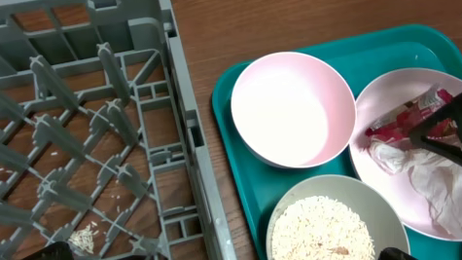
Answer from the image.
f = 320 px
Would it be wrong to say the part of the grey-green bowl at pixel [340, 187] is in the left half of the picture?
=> yes
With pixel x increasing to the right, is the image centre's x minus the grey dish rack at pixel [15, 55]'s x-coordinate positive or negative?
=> positive
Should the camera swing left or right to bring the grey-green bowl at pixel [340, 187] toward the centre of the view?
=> right
